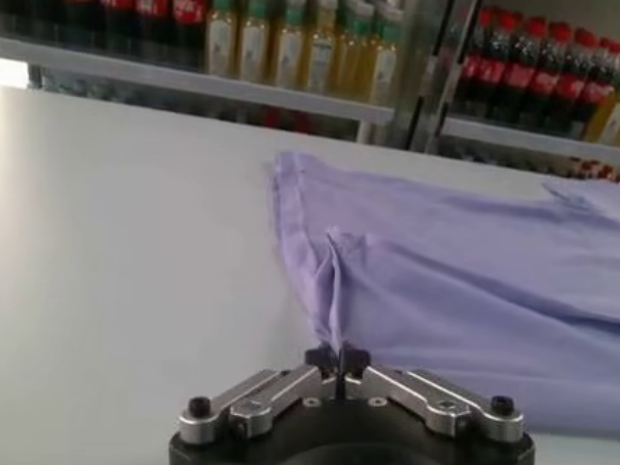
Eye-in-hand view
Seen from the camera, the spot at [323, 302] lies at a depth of 264 mm.
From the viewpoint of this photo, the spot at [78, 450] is 166 mm away.
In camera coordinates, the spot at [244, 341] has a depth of 233 mm.
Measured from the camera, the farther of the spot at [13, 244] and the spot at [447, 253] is the spot at [447, 253].
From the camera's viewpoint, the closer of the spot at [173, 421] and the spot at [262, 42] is the spot at [173, 421].
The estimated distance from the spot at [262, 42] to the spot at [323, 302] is 827 mm.
